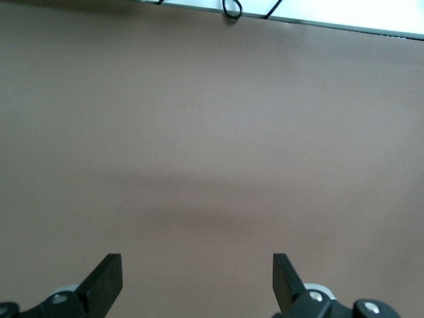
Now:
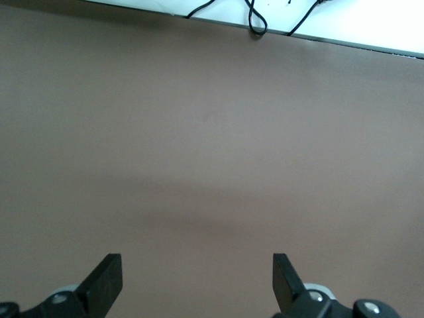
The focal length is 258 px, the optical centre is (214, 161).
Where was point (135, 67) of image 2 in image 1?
[106, 57]
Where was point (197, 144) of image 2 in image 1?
[174, 135]
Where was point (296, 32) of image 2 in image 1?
[273, 14]
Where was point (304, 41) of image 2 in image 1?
[281, 24]
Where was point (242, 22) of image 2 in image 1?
[216, 6]
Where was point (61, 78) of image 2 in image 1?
[29, 72]
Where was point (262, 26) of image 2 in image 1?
[237, 10]
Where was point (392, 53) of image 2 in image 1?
[375, 34]
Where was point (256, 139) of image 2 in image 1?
[234, 128]
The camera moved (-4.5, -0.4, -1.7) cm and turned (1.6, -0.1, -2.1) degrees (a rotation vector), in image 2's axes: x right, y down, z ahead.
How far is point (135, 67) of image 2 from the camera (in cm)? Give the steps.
Same point in image 1: (106, 57)
Lens distortion: small
Without the rotation = (106, 57) rotated by (-1.6, 0.1, 2.1) degrees = (111, 62)
Disparity in x = 111 - 135 = -24 px
Pixels from centre = 111 - 214 = -103 px
Depth = (focal length * move right - pixels from centre * move ahead) / disparity = (258 * (-4.5) - (-103) * (-1.7)) / (-24) = (-1161 - 175.1) / (-24) = -1336.1 / (-24) = 55.7 cm
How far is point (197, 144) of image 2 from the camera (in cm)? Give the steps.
Same point in image 1: (174, 135)
Lens distortion: small
Without the rotation = (174, 135) rotated by (-1.6, 0.1, 2.1) degrees = (175, 141)
Disparity in x = 175 - 197 = -22 px
Pixels from centre = 175 - 214 = -39 px
Depth = (focal length * move right - pixels from centre * move ahead) / disparity = (258 * (-4.5) - (-39) * (-1.7)) / (-22) = (-1161 - 66.3) / (-22) = -1227.3 / (-22) = 55.8 cm
